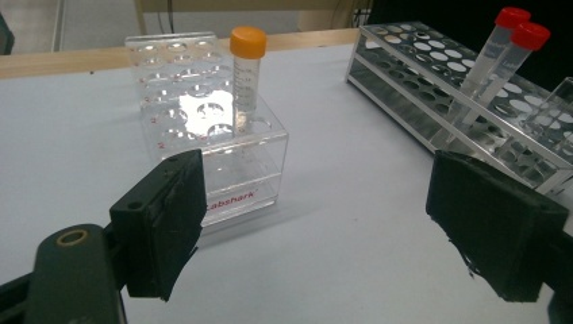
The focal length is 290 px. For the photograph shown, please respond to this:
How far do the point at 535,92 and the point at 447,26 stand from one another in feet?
3.54

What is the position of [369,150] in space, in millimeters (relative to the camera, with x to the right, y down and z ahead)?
(85, -12, 299)

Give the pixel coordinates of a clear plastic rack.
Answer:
(203, 135)

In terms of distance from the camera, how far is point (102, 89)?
1.020 ft

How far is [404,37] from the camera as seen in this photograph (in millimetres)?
334

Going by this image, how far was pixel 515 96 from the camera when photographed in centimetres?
26.3

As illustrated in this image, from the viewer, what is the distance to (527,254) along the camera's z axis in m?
0.07

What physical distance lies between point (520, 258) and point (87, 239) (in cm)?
9.6

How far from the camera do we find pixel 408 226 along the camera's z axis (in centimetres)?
23.8

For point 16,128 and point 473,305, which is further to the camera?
point 16,128

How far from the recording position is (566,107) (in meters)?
0.26

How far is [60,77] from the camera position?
0.32 meters

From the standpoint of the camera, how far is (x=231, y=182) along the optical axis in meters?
0.20

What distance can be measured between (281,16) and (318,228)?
252.2 centimetres

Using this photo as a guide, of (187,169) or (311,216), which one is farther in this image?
(311,216)

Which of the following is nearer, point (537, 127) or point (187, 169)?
point (187, 169)

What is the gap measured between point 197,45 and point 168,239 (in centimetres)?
23.2

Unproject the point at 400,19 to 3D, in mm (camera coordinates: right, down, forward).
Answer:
(536, -669, 1366)
